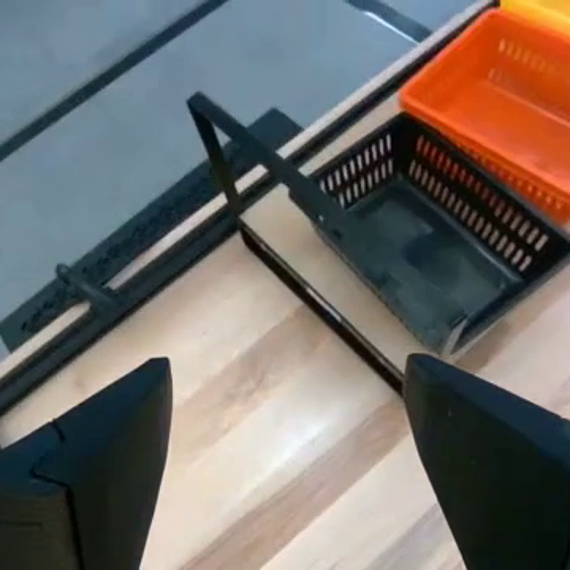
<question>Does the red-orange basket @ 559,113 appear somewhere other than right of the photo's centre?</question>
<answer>No.</answer>
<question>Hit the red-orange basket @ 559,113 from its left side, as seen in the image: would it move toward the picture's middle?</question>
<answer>No.</answer>
